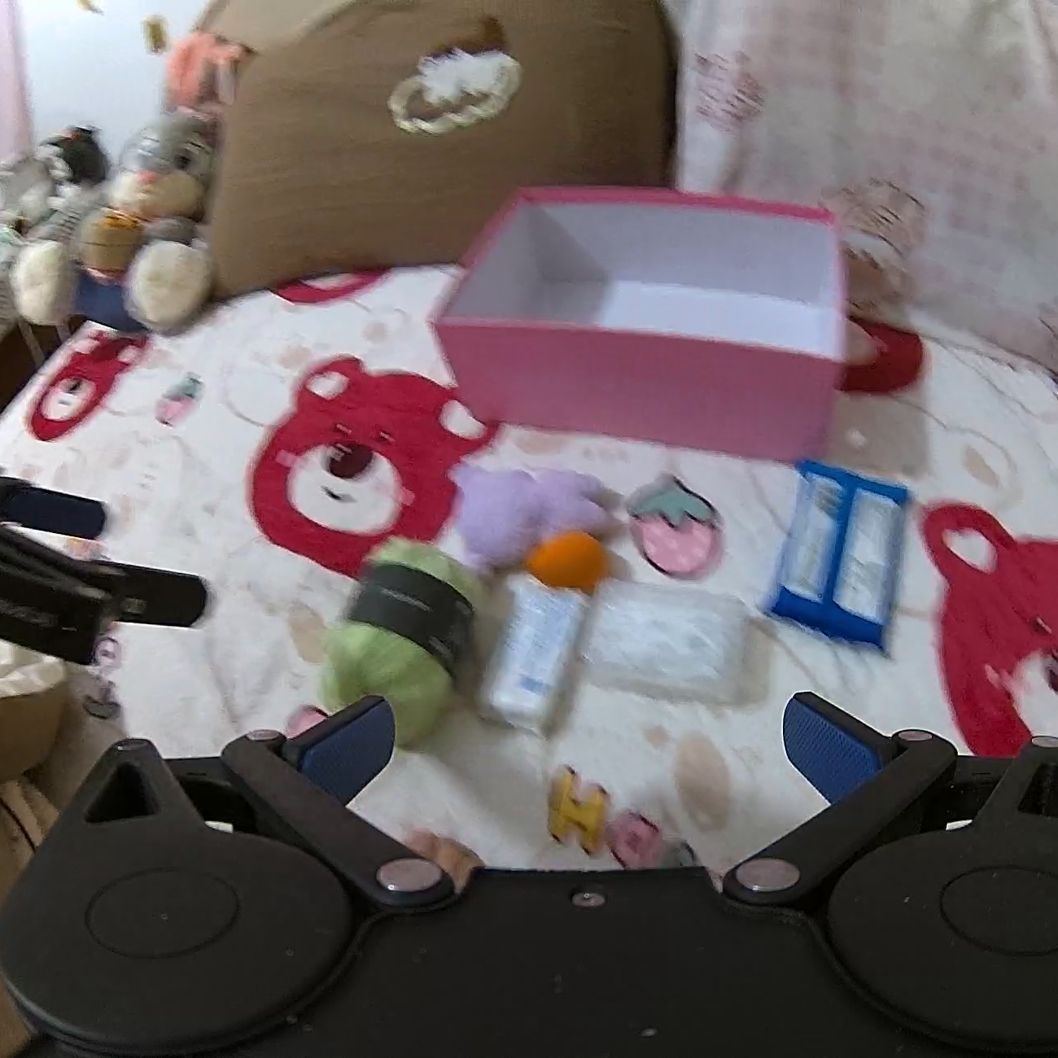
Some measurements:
Suppose the frame were flipped horizontally; would the blue packet located at (838, 558) then be leftward of the purple plush?

Yes

Which direction, left or right, would the blue packet located at (838, 558) need to go to end up on the other side of the white tissue pack as seen by the camera?

Left

For someone opposite the camera, to bring the green yarn skein closer to the orange ball, should I say move it to your left or right?

Left

